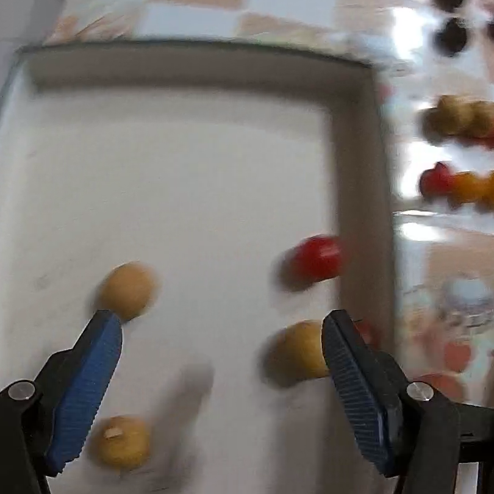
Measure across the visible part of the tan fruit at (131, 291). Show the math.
True size ≈ 2.3 cm
Edge pixels: (108, 276), (150, 303)
Apparent size = sqrt((150 - 108)^2 + (303 - 276)^2) = 50 px
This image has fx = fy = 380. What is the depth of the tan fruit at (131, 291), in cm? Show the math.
Distance = focal length * true size / apparent size = 380 * 2.3 / 50 = 17.5 cm
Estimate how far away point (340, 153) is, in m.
0.21
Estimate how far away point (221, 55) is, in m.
0.20
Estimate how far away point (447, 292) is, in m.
0.20
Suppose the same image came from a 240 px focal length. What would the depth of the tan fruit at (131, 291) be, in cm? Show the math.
Distance = focal length * true size / apparent size = 240 * 2.3 / 50 = 11.0 cm
